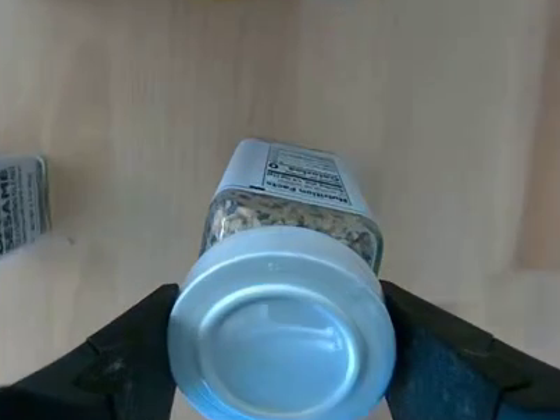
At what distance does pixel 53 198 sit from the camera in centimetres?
21.2

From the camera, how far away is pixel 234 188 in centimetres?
10.7

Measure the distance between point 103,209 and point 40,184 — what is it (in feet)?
0.10

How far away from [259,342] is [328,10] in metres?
0.16

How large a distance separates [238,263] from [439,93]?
0.677 ft

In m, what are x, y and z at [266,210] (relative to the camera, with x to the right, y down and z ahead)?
(-0.003, 0.000, 0.102)

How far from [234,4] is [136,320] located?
0.16m

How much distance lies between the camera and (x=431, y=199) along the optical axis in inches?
10.19

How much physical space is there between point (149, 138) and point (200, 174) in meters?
0.03

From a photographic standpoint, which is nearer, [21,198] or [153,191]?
[21,198]

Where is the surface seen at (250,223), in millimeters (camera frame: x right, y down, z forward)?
(-7, 3, 99)

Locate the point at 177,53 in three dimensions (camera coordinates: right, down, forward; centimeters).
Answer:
(-4.7, -7.1, 20.2)

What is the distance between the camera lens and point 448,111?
251mm

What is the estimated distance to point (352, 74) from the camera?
0.674ft

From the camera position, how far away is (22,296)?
0.22m

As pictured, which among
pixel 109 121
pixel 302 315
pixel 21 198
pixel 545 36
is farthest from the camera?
pixel 545 36

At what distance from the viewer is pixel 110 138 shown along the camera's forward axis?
20.8 centimetres

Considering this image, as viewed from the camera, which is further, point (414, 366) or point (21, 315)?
point (21, 315)

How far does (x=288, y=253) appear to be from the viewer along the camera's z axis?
0.260 ft

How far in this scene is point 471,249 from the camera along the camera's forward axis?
0.865 feet

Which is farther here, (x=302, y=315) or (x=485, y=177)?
(x=485, y=177)

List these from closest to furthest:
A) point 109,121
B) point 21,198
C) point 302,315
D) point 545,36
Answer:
1. point 302,315
2. point 21,198
3. point 109,121
4. point 545,36

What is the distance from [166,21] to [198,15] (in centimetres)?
1.5
